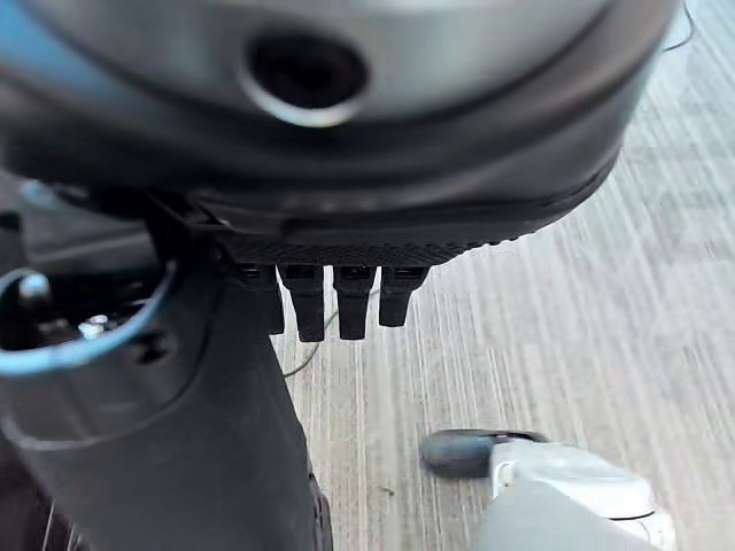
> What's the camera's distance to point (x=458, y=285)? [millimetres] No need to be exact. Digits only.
674
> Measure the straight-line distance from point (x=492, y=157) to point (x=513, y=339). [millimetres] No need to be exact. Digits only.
620
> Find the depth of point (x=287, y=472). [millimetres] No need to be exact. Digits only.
75
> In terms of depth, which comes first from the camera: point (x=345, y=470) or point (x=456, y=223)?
point (x=456, y=223)
